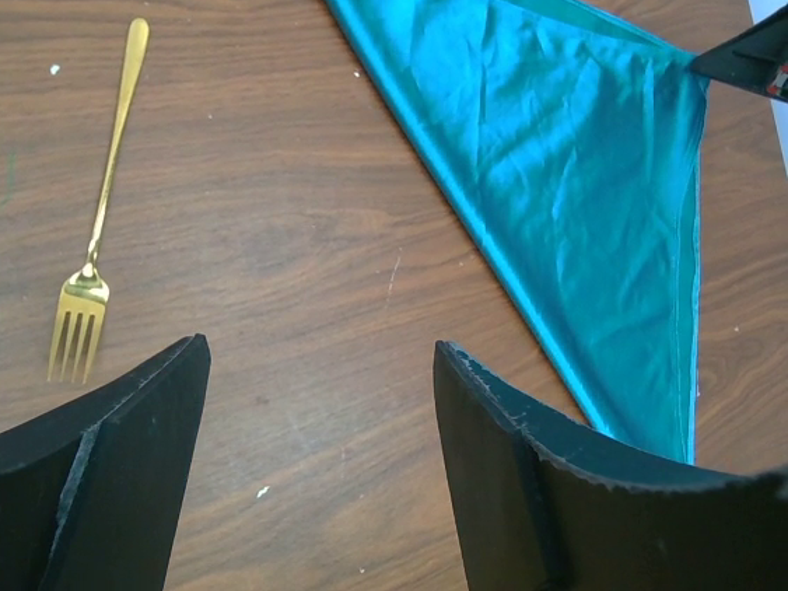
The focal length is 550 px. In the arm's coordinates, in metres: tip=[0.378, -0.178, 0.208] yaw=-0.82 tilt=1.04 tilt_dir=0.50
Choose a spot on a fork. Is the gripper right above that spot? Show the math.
Fork: pixel (83, 291)
Going straight down, the gripper lands at: (204, 345)
Error right in the image ≈ -0.068 m
Error up in the image ≈ 0.029 m
Image right, in the arm's axes = (cos(yaw), sin(yaw)) = (cos(-0.82), sin(-0.82)) = (0.682, -0.731)
Image up, in the arm's axes = (-sin(yaw), cos(yaw)) = (0.731, 0.682)
Move = error right * image right + error up * image up = -0.068 * (0.682, -0.731) + 0.029 * (0.731, 0.682) = (-0.025, 0.069) m
New position = tip + move = (0.378, -0.178) + (-0.025, 0.069) = (0.353, -0.109) m
Distance to move = sqrt((-0.025)^2 + 0.069^2) = 0.073 m
Lined up (within 0.02 m)? 0.073 >= 0.02, so no
